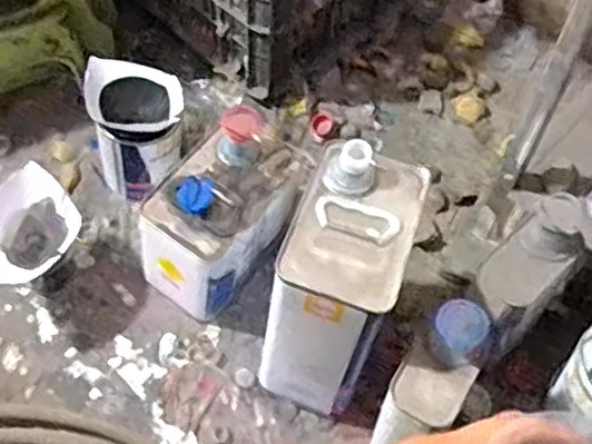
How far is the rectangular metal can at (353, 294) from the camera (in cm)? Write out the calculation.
Edge pixels: (387, 156), (287, 399)
Actual size ≈ 26.8 cm
Size in the image = √((387 - 287)² + (399 - 156)²) = 263 px
Focal length ≈ 760 px
Distance from the camera = focal length × actual size / size in the image = 760 × 26.8 / 263 = 77.4 cm
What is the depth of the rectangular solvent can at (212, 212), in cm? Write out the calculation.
Edge pixels: (291, 146), (160, 294)
Actual size ≈ 22.9 cm
Size in the image = √((291 - 160)² + (294 - 146)²) = 198 px
Distance from the camera = focal length × actual size / size in the image = 760 × 22.9 / 198 = 87.9 cm
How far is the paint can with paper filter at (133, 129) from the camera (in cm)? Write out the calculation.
Edge pixels: (131, 62), (131, 202)
Actual size ≈ 17.6 cm
Size in the image = 202 - 62 = 140 px
Distance from the camera = focal length × actual size / size in the image = 760 × 17.6 / 140 = 95.5 cm
